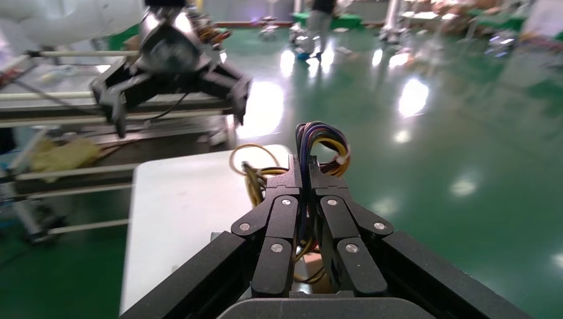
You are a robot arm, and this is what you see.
Pixel (512, 207) sits 2.03m from the camera.
The z-distance from the camera to pixel (204, 172) is 1.04m.
The estimated depth of pixel (202, 214) from the camera is 0.87m.
